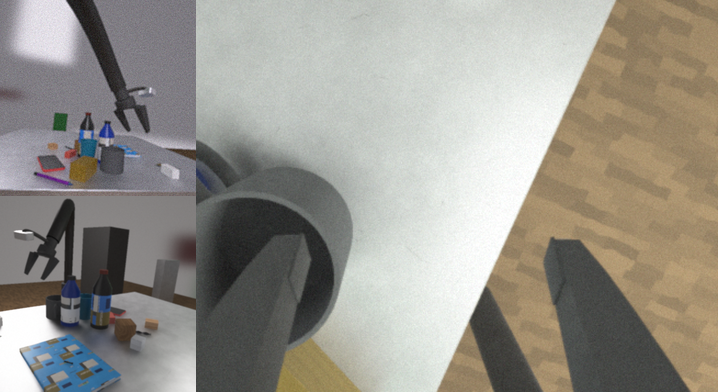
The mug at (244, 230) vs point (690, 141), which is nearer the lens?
the mug at (244, 230)
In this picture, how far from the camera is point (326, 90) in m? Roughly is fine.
0.27 meters
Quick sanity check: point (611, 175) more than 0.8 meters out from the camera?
yep
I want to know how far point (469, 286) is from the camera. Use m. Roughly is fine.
0.32 meters
